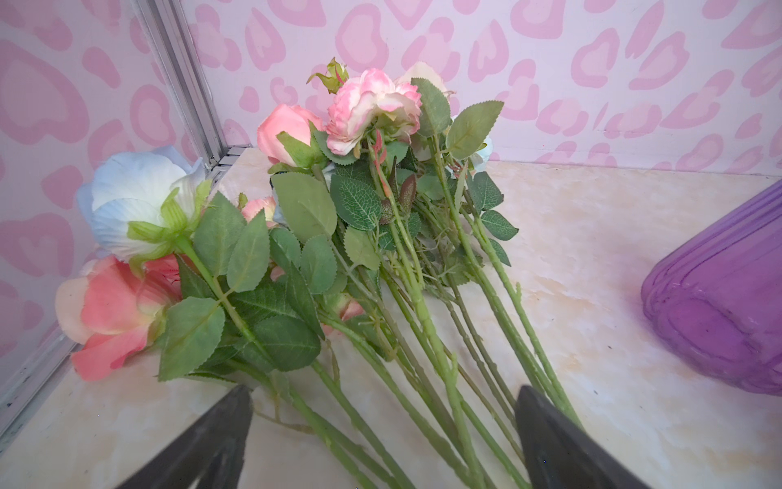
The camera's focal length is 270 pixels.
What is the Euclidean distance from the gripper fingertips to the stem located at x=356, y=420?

8.4 cm

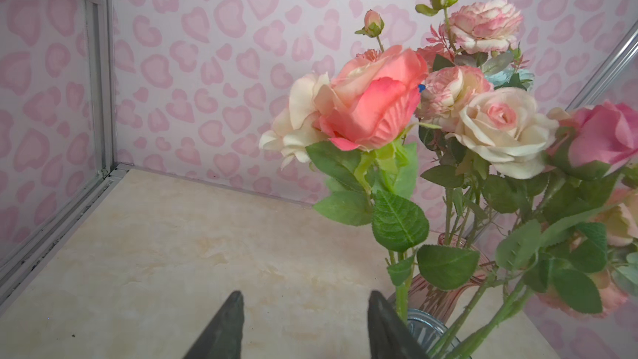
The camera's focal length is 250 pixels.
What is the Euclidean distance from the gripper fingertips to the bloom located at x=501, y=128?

23.0 cm

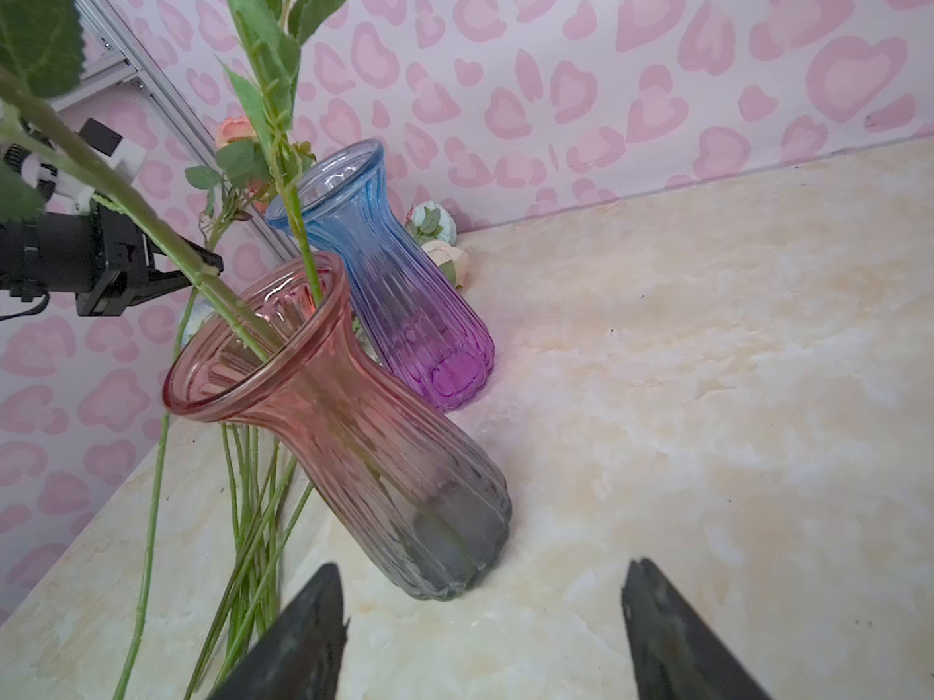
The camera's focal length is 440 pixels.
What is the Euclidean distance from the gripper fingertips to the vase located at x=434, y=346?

31.2 cm

